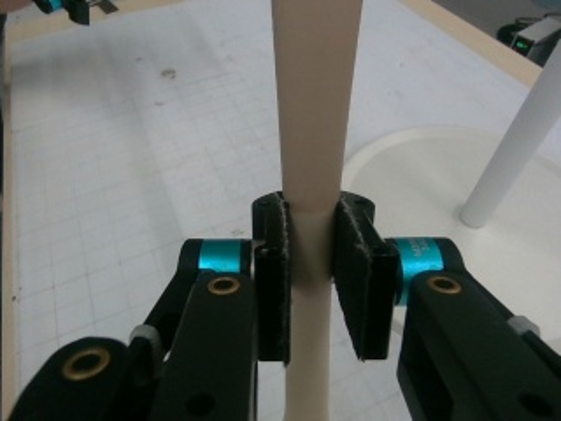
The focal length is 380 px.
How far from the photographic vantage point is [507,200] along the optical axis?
0.955 ft

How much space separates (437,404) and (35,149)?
0.398m

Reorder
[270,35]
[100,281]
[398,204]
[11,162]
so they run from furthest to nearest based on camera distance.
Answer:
[270,35]
[11,162]
[398,204]
[100,281]

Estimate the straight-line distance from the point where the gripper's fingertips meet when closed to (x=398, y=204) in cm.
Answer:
19.7

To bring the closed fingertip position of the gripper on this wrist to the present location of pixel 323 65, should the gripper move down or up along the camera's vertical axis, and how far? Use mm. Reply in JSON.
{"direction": "up", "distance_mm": 34}

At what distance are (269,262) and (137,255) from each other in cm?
22.9

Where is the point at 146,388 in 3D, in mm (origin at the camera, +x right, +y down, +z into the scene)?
(-21, 28, 60)

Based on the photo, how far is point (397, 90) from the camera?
39.9 cm

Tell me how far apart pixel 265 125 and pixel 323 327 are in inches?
10.95

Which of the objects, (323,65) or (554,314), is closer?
(323,65)

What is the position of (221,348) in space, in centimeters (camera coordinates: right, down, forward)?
(-0.8, 1.9, 5.3)

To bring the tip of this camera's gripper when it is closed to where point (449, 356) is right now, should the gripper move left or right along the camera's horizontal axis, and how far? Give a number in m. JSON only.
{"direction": "right", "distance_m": 0.019}

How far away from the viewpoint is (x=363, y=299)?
0.256 ft

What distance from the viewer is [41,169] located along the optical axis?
1.105 feet

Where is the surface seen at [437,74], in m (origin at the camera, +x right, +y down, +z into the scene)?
(0.170, -0.147, 0.416)

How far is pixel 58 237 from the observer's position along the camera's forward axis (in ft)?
0.951

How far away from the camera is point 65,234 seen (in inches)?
11.47

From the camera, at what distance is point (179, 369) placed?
0.050 m

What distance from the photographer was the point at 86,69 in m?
0.439

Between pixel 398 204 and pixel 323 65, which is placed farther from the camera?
pixel 398 204

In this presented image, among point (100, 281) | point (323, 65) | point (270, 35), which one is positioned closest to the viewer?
point (323, 65)

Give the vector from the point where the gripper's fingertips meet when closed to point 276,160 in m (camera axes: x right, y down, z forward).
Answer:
(-0.010, -0.051, 0.226)

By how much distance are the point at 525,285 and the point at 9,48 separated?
0.610 m

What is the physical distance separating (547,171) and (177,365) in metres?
0.349

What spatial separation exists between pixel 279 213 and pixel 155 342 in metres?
0.041

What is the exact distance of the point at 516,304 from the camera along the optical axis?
24.2cm

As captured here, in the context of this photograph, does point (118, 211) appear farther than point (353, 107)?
No
